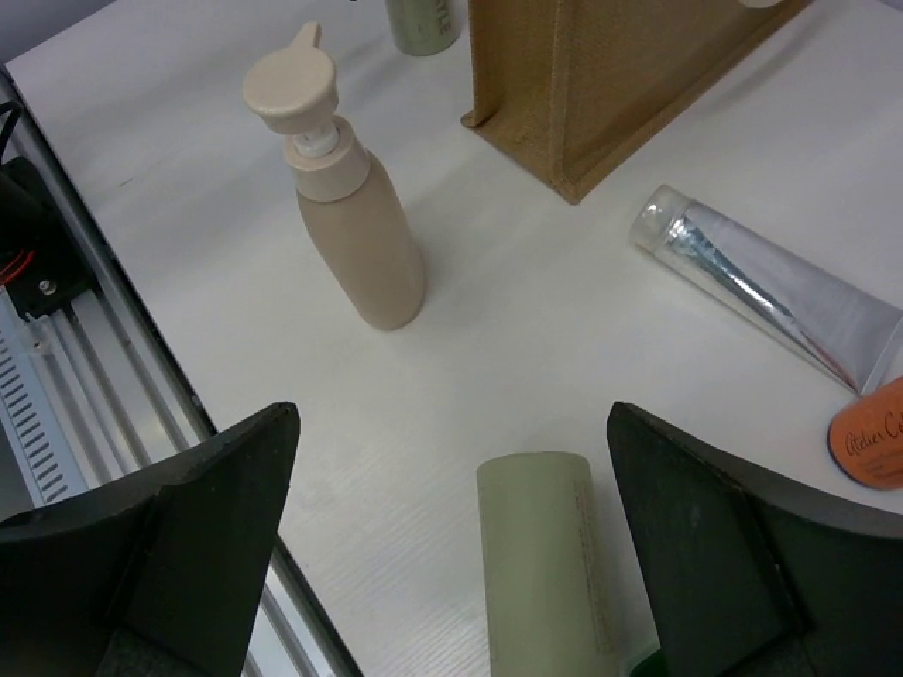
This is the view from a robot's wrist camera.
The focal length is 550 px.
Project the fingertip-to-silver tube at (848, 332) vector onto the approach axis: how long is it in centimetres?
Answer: Approx. 16.9 cm
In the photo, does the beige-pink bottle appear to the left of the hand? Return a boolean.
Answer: True
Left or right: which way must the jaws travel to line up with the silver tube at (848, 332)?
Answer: Right
